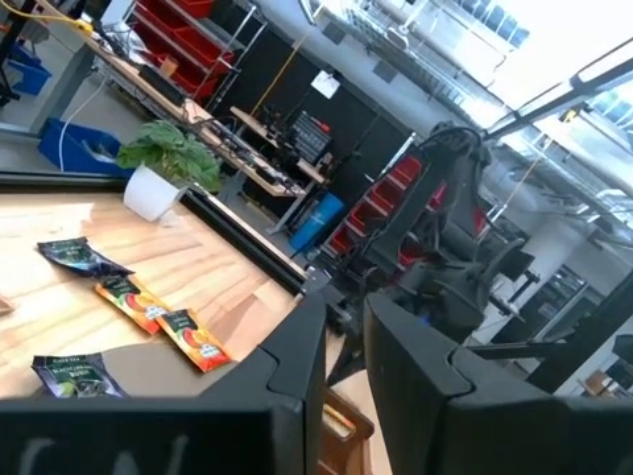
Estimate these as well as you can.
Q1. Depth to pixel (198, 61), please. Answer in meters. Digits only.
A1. 4.68

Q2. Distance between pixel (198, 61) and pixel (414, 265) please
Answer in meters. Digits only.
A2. 4.78

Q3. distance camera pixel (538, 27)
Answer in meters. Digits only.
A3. 3.38

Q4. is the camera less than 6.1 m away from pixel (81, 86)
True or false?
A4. true

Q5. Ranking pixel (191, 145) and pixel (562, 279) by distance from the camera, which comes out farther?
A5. pixel (562, 279)

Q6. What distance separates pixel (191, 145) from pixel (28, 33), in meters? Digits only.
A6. 2.80

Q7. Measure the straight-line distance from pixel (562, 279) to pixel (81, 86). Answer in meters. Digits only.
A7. 4.37

